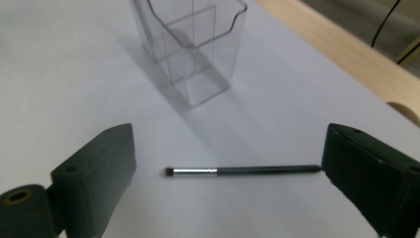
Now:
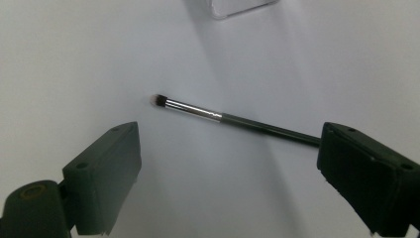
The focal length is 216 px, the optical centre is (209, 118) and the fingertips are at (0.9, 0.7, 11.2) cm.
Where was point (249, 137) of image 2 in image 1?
[243, 181]
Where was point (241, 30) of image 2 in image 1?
[212, 110]
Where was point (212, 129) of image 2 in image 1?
[212, 183]
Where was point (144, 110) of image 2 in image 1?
[156, 183]
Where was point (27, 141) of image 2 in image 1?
out of view
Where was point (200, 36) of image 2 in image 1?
[185, 120]
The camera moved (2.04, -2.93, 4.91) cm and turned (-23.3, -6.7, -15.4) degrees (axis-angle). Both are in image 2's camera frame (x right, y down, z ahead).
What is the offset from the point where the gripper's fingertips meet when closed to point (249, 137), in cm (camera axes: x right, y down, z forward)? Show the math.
Same point in image 1: (243, 181)
Lens distortion: small
With the camera's turn undone = (243, 181) rotated by (23.3, 6.7, 15.4) degrees = (261, 103)
Parallax in y = 103 - 137 = -34 px
Pixels from centre = 103 - 118 = -15 px
Depth = (focal length * move down - pixels from centre * move ahead) / parallax = (216 * (-2.93) - (-15) * 4.91) / (-34) = (-632.88 - (-73.65)) / (-34) = -559.23 / (-34) = 16.4 cm
Right of the camera = (x - centre x) * depth / focal length = (249 - 209) * 16.4 / 216 = 3.0 cm
Down from the camera = (y - centre y) * depth / focal length = (137 - 118) * 16.4 / 216 = 1.4 cm
Offset = (right, down, depth) - fingertips = (3.0, 1.4, 16.4) - (0.9, 0.7, 11.2) = (2.1, 0.7, 5.2) cm
If I closed now, would that point be between the fingertips? no
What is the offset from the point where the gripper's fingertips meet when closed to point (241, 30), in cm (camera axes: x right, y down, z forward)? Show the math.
Same point in image 1: (212, 110)
Lens distortion: small
With the camera's turn undone = (212, 110) rotated by (23.3, 6.7, 15.4) degrees = (254, 21)
Parallax in x = 254 - 241 = 13 px
Pixels from centre = 254 - 209 = 45 px
Depth = (focal length * move right - pixels from centre * move ahead) / parallax = (216 * 2.04 - 45 * 4.91) / 13 = (440.64 - 220.95) / 13 = 219.69 / 13 = 16.9 cm
Right of the camera = (x - centre x) * depth / focal length = (241 - 209) * 16.9 / 216 = 2.5 cm
Down from the camera = (y - centre y) * depth / focal length = (30 - 118) * 16.9 / 216 = -6.9 cm
Offset = (right, down, depth) - fingertips = (2.5, -6.9, 16.9) - (0.9, 0.7, 11.2) = (1.6, -7.6, 5.7) cm
If I closed now, would that point be between the fingertips? no
